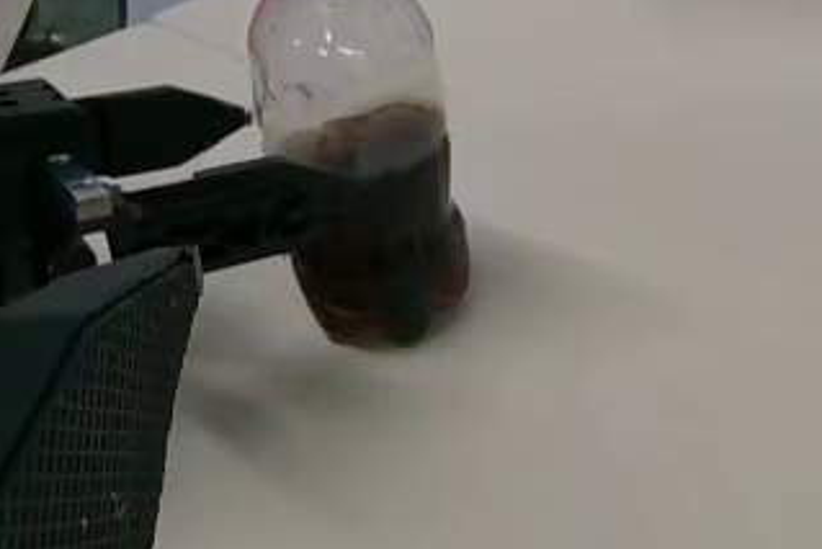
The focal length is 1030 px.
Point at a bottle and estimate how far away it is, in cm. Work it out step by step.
Location: (344, 73)
Opposite edges: (258, 125), (441, 94)
Size in the image = √((441 - 258)² + (125 - 94)²) = 186 px
Real size ≈ 5.5 cm
Depth = focal length · real size / size in the image = 1030 · 5.5 / 186 = 30.5 cm
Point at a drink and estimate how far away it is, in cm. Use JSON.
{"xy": [380, 274], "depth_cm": 31.5}
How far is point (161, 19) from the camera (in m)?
0.673
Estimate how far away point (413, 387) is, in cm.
32.3
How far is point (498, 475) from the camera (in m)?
0.285
